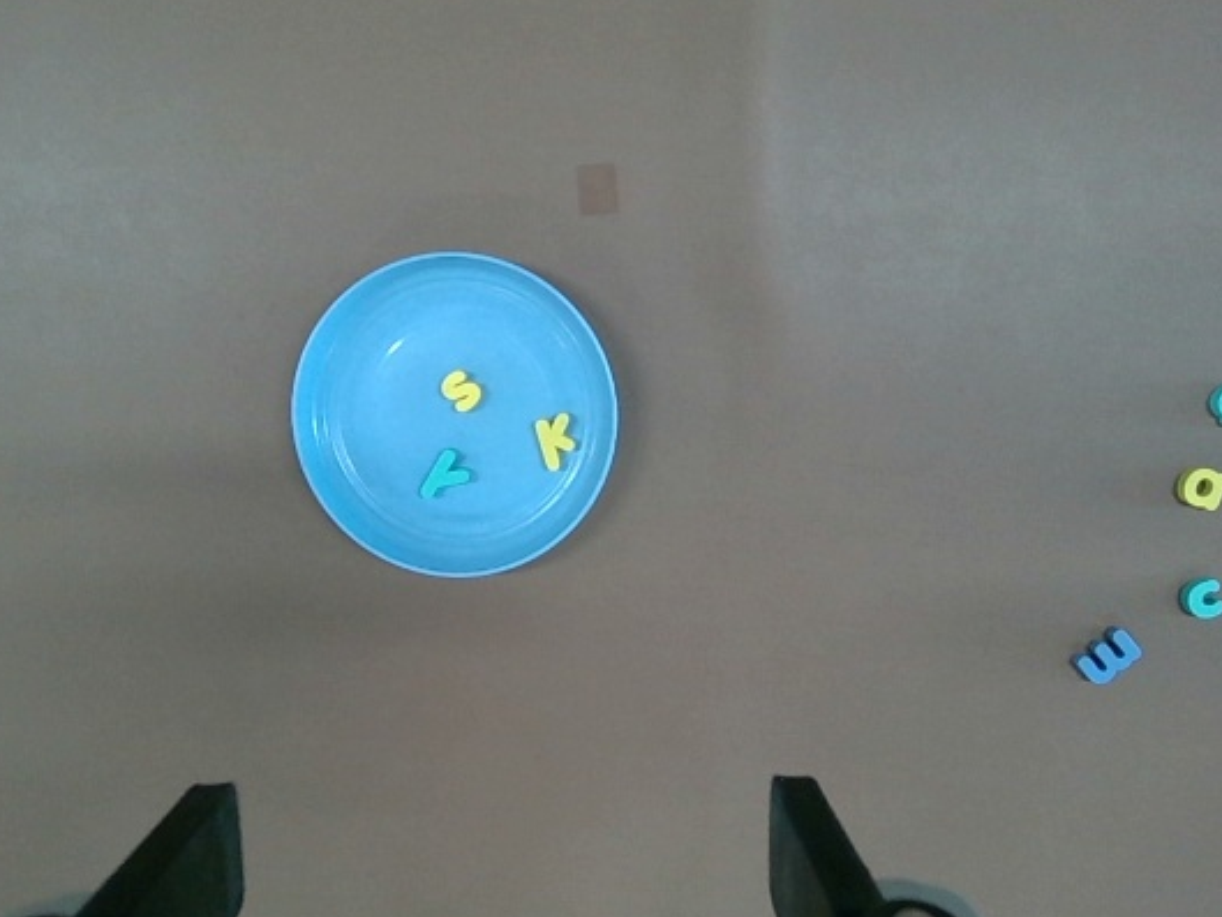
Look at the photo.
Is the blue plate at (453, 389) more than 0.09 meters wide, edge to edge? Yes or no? Yes
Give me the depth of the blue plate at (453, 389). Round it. 0.55 meters.
